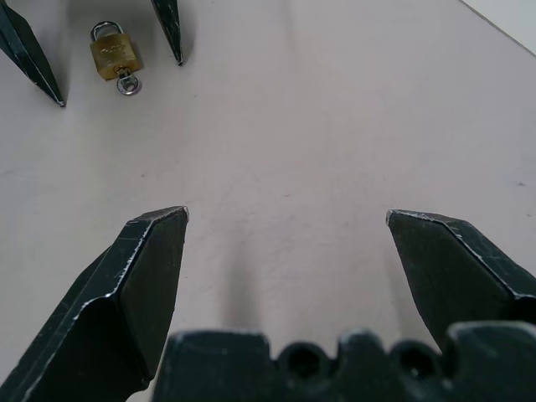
Operator: In the real world, how wide is the brass padlock?
Robot: 0.023 meters
Operator: the depth at the brass padlock?
[A] 0.088 meters [B] 0.019 meters [C] 0.041 meters [D] 0.187 meters
Robot: [D]
